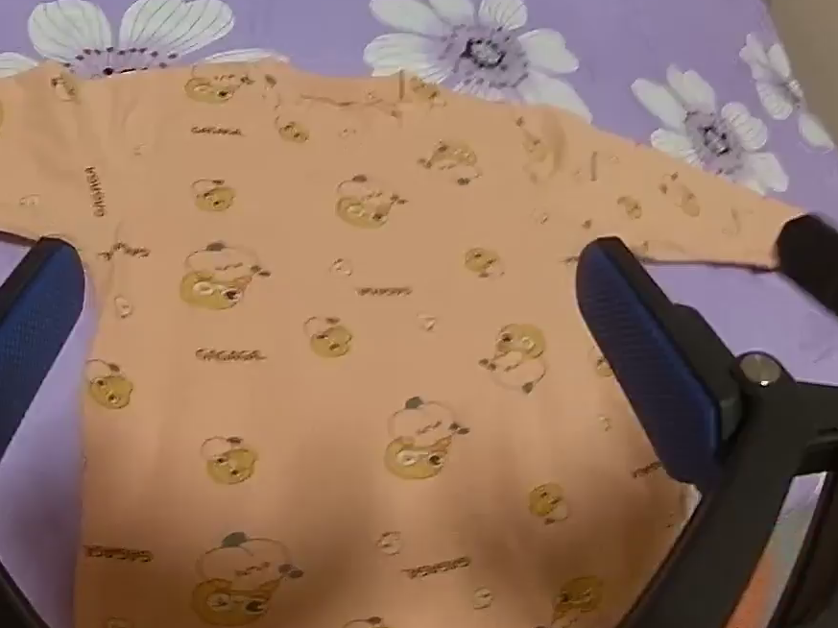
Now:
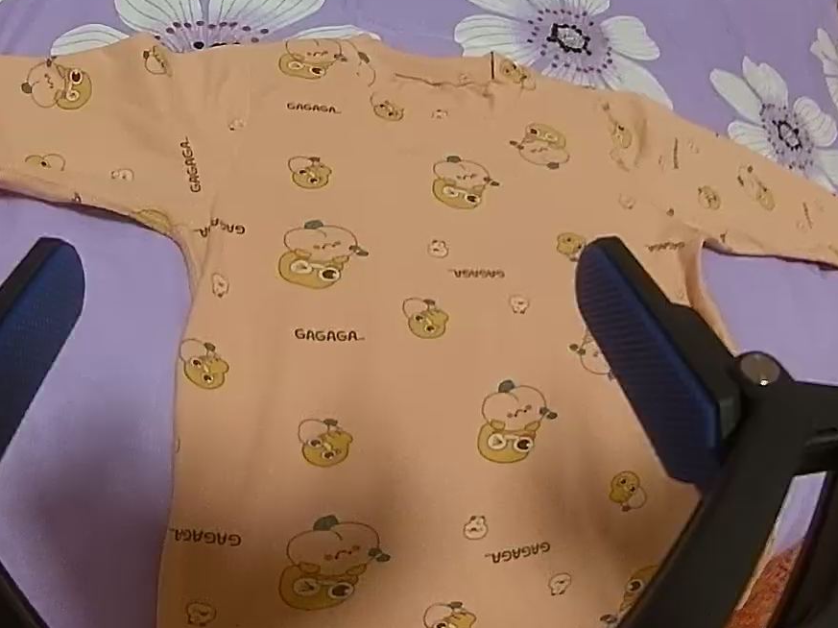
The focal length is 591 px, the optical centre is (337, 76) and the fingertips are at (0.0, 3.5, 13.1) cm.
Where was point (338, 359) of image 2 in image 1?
[241, 379]
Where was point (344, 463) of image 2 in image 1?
[250, 480]
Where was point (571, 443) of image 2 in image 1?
[485, 457]
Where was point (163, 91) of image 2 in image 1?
[71, 118]
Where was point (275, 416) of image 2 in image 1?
[180, 435]
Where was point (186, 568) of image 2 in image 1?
[101, 585]
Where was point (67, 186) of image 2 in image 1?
out of view
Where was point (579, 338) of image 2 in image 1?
[490, 352]
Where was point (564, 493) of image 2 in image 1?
[481, 507]
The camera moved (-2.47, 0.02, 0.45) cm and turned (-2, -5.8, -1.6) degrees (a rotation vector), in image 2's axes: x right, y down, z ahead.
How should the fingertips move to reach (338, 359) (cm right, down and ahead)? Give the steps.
Same point in image 1: (241, 379)
Lens distortion: too large to triangulate
Depth by eye ≈ 26.4 cm
Right of the camera ≈ 0.0 cm
Down from the camera ≈ 13.8 cm
Offset = (right, down, depth) - fingertips = (0.0, 13.8, 26.4) - (0.0, 3.5, 13.1) = (0.0, 10.3, 13.3) cm
Between the fingers? no
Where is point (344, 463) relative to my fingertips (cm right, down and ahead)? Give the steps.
Same point in image 1: (250, 480)
Lens distortion: too large to triangulate
Depth by eye ≈ 22.4 cm
Right of the camera ≈ 0.3 cm
Down from the camera ≈ 17.4 cm
Offset = (right, down, depth) - fingertips = (0.3, 17.4, 22.4) - (0.0, 3.5, 13.1) = (0.3, 13.9, 9.3) cm
Between the fingers? no
